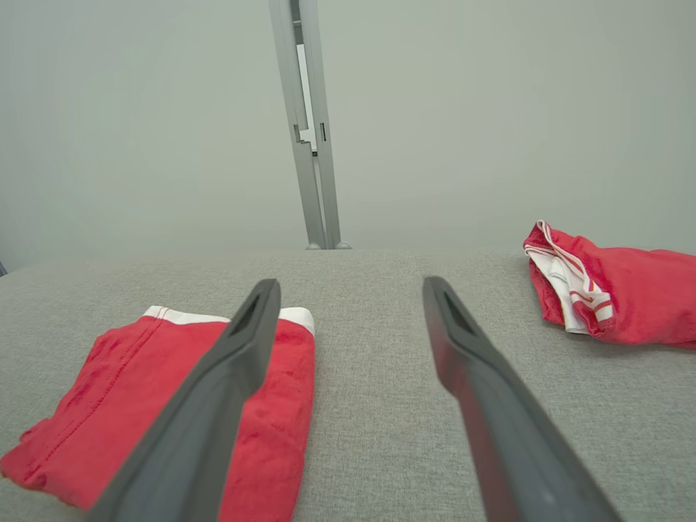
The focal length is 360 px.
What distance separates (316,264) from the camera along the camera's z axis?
1.479 feet

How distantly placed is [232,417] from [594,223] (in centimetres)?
82.3

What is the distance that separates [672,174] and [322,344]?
73.7 centimetres

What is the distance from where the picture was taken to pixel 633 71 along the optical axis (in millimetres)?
583

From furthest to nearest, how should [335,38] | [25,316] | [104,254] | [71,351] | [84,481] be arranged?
[104,254]
[335,38]
[25,316]
[71,351]
[84,481]

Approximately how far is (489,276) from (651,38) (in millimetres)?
527

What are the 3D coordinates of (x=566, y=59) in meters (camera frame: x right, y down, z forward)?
(0.365, -0.336, 0.590)

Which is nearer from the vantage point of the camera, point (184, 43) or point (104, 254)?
point (184, 43)

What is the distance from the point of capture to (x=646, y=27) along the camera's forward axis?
1.812 feet

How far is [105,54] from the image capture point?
688 mm

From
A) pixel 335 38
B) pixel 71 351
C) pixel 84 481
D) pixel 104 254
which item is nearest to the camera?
pixel 84 481

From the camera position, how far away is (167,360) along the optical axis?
24.8 cm

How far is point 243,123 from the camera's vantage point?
0.72 metres

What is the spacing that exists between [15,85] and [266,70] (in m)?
0.59

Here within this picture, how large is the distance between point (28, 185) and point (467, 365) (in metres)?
1.17

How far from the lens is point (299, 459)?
0.688 ft

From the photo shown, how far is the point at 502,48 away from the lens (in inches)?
23.49

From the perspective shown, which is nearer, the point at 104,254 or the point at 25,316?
the point at 25,316

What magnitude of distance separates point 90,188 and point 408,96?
770 mm

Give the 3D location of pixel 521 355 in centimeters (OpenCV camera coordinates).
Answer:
(13.6, 7.4, 28.1)

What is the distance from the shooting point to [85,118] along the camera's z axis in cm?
75.9

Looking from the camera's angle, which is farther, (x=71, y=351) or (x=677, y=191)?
(x=677, y=191)

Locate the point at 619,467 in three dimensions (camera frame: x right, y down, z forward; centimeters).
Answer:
(15.7, 11.9, 20.4)
